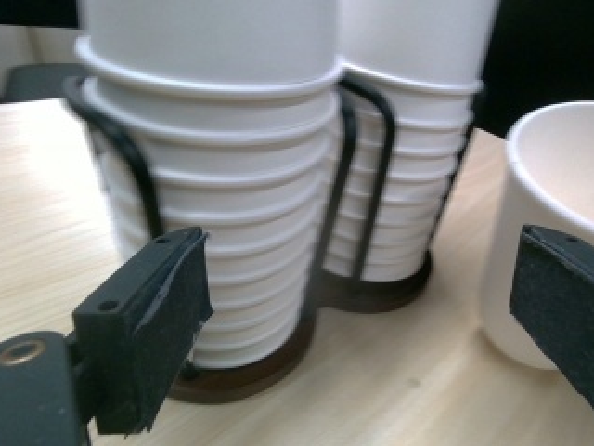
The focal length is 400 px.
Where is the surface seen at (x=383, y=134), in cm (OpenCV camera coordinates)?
(3.9, -4.0, 17.9)

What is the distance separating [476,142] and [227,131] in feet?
1.430

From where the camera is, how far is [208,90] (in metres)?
0.109

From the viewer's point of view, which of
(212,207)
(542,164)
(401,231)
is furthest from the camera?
(401,231)

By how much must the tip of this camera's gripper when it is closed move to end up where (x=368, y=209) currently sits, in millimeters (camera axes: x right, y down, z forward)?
(20, -15, 90)

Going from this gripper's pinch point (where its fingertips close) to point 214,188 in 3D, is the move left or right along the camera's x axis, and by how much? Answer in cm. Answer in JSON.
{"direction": "left", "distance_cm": 4.2}

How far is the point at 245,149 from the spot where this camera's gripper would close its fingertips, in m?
0.045

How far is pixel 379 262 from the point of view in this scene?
227mm

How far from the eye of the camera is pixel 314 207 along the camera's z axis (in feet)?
0.550

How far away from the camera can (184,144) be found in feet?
0.393

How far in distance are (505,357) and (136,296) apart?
0.222 m

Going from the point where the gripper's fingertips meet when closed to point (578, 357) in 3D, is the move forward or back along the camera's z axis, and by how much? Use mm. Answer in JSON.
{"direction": "back", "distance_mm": 39}

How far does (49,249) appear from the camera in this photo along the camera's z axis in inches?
10.07

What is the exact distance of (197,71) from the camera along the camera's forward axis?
10.9 cm

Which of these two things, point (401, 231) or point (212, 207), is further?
point (401, 231)

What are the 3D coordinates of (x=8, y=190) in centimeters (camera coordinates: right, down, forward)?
(-20.6, -2.3, 29.9)

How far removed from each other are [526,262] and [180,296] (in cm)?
7.7

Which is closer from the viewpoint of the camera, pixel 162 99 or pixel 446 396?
pixel 162 99

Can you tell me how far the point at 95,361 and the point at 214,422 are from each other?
0.131 meters

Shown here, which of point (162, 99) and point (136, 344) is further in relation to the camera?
point (162, 99)

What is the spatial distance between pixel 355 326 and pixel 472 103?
0.139 m

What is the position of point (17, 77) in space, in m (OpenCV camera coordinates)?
(-0.698, -0.366, 1.048)

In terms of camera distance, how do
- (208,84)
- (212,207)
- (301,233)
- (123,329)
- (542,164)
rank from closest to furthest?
(123,329), (208,84), (212,207), (301,233), (542,164)

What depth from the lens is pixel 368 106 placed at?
0.595 ft

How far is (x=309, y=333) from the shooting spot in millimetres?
212

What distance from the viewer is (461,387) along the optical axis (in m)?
0.205
